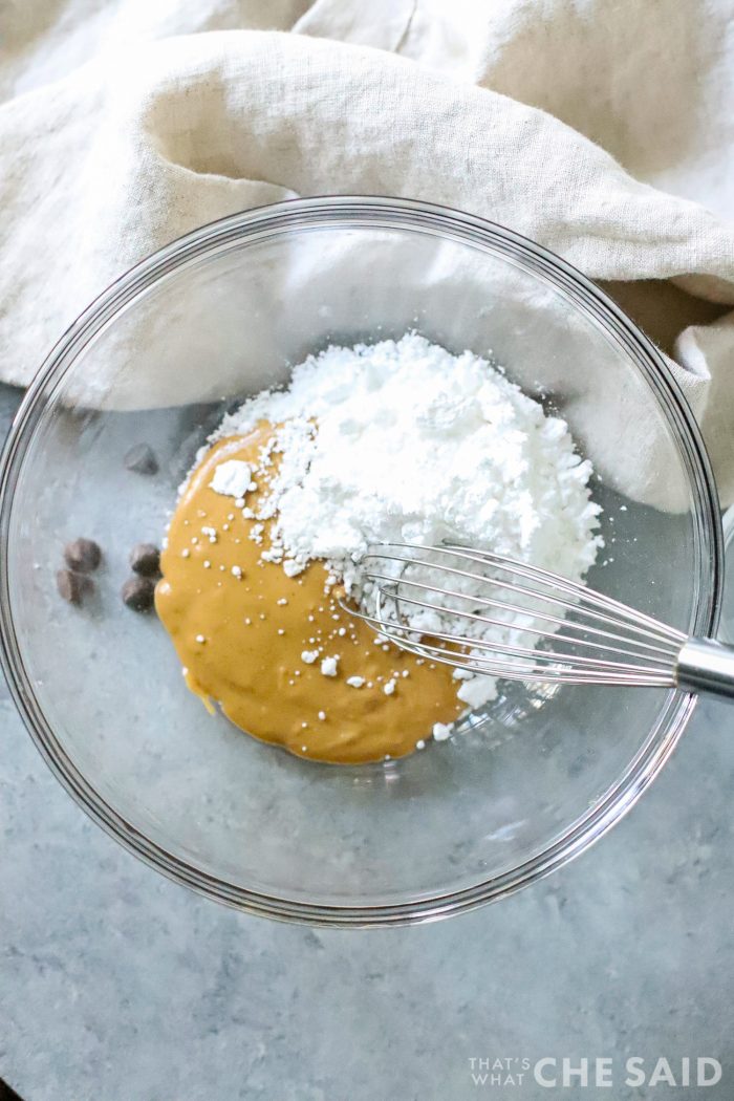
the peanut butter range from camera ... 425 mm
the pile of powdered sugar range from camera ... 408 mm
camera depth of the spot at (255, 570) ... 427 mm
